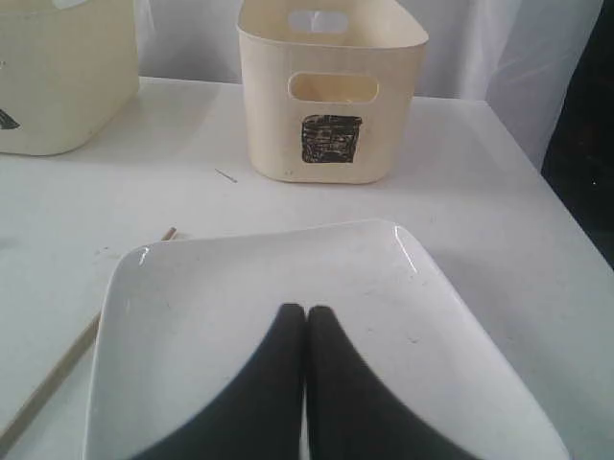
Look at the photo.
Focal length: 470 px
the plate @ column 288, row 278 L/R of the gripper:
left
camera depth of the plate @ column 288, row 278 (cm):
37.7
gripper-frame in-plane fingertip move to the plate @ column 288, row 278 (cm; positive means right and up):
[-1.1, -11.1]
